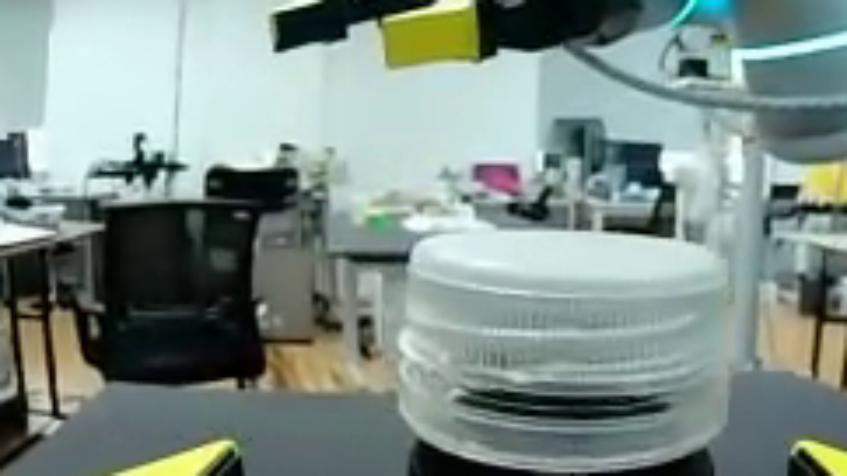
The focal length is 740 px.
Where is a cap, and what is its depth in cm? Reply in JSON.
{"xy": [558, 355], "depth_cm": 7.2}
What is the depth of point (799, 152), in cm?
45.3
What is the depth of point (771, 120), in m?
0.441
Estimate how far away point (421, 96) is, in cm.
415.6
